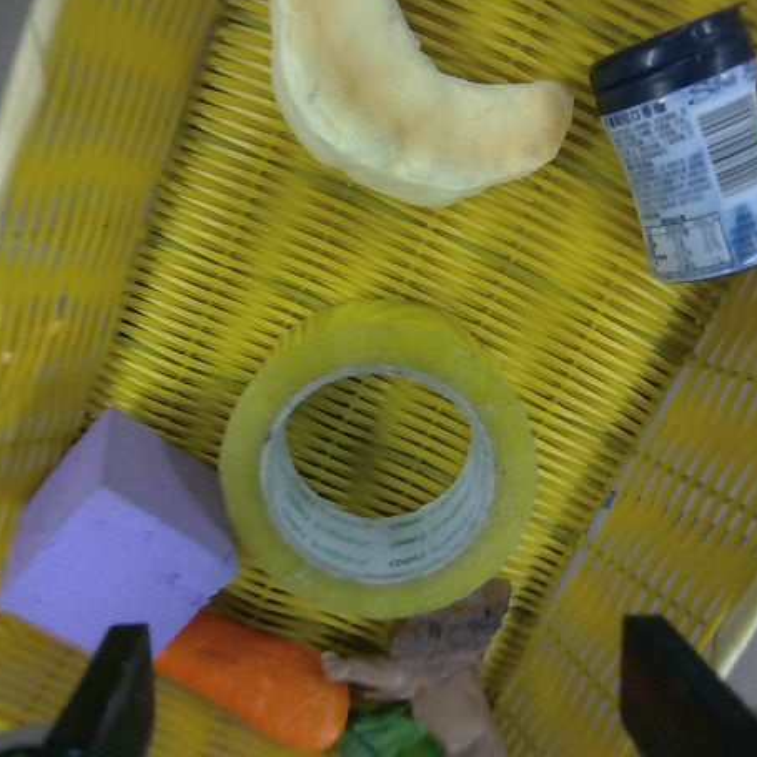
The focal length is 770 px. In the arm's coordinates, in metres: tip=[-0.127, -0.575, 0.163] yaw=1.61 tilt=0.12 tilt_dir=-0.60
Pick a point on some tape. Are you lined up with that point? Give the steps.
Tape: pixel (408, 564)
Where the gripper would land: (383, 419)
Offset right in the picture: about 0.009 m
Offset up in the picture: about -0.046 m
Picture right, in the arm's axes = (cos(yaw), sin(yaw)) = (cos(1.61), sin(1.61)) = (-0.039, 0.999)
Picture up, in the arm's axes = (-sin(yaw), cos(yaw)) = (-0.999, -0.039)
Move = offset right * picture right + offset up * picture up = 0.009 * (-0.039, 0.999) + (-0.046) * (-0.999, -0.039) = (0.046, 0.011) m
Target = tip + move = (-0.127, -0.575) + (0.046, 0.011) = (-0.081, -0.564) m
Length of the move = sqrt(0.046^2 + 0.011^2) = 0.047 m
Lined up (within 0.02 m)? 0.047 >= 0.02, so no
